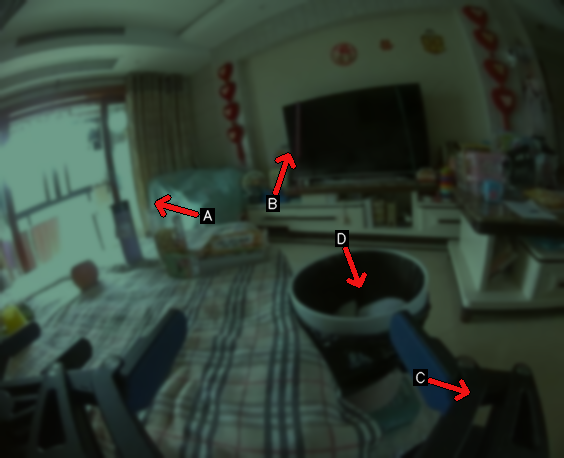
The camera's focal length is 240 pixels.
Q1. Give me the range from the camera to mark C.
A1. 4 centimetres

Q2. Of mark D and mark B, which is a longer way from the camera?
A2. mark B

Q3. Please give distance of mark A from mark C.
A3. 260 centimetres

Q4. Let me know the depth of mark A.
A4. 225 centimetres

